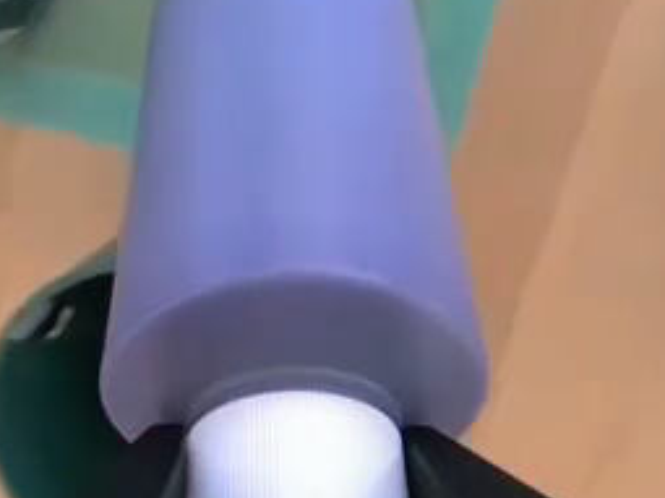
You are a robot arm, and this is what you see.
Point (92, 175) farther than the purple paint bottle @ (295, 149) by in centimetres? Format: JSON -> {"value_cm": 18.2}
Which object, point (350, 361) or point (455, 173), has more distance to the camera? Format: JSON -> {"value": "point (455, 173)"}
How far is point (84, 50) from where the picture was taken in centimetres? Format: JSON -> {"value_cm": 28.1}
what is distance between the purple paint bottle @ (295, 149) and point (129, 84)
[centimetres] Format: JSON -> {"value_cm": 18.9}
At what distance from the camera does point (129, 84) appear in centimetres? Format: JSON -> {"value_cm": 28.5}
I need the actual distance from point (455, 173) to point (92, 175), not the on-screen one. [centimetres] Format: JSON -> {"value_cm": 12.6}
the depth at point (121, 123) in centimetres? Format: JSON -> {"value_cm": 28.6}
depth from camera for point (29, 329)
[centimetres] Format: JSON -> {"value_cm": 18.2}
